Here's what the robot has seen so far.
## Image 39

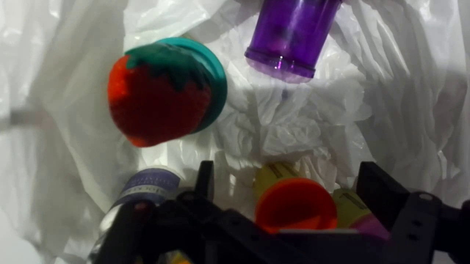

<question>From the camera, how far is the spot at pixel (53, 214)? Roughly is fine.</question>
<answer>That's 123 mm.</answer>
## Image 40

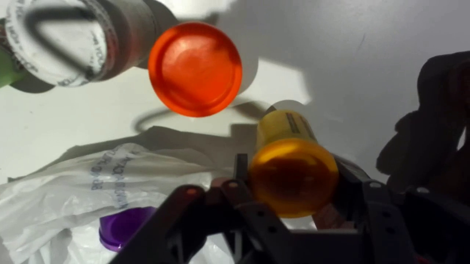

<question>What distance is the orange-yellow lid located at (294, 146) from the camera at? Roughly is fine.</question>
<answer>Approximately 137 mm.</answer>
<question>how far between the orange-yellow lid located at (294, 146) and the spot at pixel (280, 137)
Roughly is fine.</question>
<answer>I get 11 mm.</answer>
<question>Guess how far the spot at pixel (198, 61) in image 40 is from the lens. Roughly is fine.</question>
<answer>149 mm, roughly.</answer>
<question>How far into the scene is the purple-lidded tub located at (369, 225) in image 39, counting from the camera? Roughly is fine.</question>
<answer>Its depth is about 172 mm.</answer>
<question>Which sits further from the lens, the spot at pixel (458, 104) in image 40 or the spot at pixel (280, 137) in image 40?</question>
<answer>The spot at pixel (458, 104) in image 40 is further away.</answer>
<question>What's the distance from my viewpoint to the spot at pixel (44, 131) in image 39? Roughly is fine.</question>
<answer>Roughly 110 mm from the viewpoint.</answer>
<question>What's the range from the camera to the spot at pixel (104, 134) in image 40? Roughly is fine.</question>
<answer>Around 218 mm.</answer>
